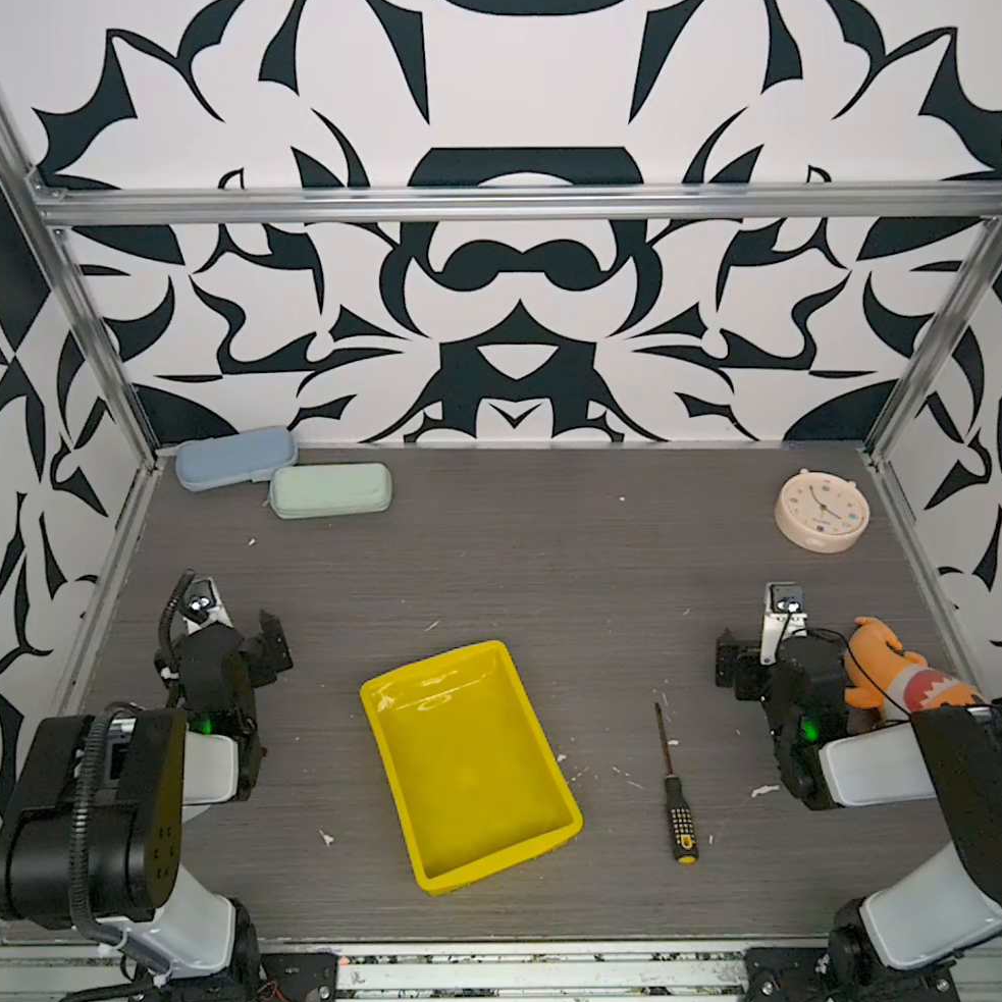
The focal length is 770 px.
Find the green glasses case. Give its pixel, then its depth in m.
(345, 488), 1.145 m
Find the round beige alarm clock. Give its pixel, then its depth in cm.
(816, 512), 112.4 cm
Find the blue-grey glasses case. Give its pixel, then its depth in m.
(201, 464), 1.183 m
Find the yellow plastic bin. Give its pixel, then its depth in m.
(474, 786), 0.915 m
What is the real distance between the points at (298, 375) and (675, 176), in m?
0.60
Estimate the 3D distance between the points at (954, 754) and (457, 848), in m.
0.51
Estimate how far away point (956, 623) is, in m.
1.09
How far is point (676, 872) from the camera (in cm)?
82.5
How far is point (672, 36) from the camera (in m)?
0.83
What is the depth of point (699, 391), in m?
1.21
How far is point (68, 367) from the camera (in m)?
1.07
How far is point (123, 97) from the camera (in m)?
0.87
